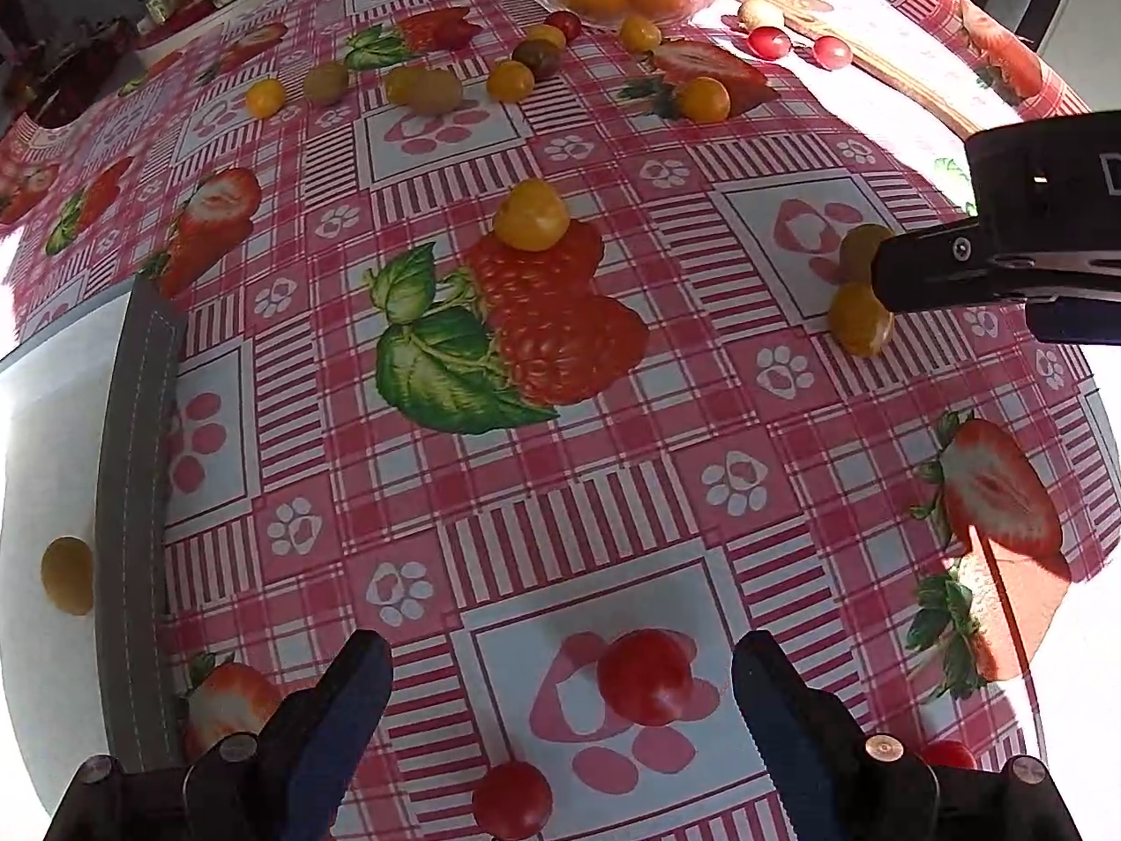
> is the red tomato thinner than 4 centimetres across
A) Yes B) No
A
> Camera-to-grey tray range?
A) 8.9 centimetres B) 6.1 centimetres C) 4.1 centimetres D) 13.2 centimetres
D
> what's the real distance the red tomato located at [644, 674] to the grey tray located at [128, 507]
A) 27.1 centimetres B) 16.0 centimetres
B
